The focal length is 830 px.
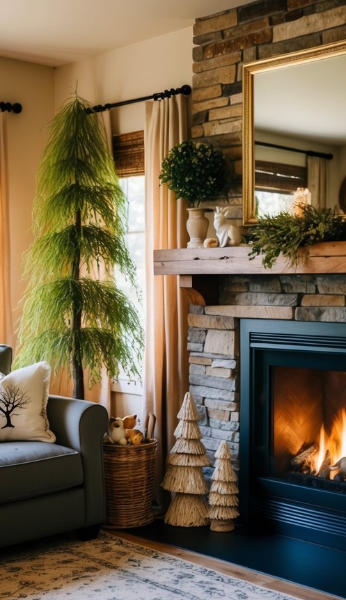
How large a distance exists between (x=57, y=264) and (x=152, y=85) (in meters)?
1.27

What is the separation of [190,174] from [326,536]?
1.92 m

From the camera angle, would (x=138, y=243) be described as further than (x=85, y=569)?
Yes

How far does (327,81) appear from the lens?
3943 millimetres

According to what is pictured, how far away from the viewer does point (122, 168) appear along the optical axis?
5.19 metres

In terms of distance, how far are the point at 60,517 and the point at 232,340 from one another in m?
1.25

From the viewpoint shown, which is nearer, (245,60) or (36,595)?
(36,595)

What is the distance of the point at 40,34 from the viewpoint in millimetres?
4882

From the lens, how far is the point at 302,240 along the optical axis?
12.2 ft

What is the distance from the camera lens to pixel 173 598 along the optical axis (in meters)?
3.23

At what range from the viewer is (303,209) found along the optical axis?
3.88m

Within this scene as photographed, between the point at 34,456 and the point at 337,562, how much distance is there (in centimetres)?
143

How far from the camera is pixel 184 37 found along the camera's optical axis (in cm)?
476

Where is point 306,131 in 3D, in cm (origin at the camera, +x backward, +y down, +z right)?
(-400, -80, 64)

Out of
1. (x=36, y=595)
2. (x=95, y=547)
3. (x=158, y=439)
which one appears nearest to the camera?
(x=36, y=595)

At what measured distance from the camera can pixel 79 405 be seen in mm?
4053

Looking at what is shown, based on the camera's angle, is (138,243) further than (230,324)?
Yes

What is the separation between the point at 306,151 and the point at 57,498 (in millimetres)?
2009

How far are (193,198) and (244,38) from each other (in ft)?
2.81

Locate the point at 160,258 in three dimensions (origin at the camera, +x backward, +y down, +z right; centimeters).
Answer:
(-442, -22, -7)

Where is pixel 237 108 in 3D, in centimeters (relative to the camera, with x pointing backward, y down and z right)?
(-438, -100, 34)

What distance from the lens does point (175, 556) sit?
375 centimetres

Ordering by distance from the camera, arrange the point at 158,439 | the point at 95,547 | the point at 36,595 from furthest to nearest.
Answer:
the point at 158,439, the point at 95,547, the point at 36,595
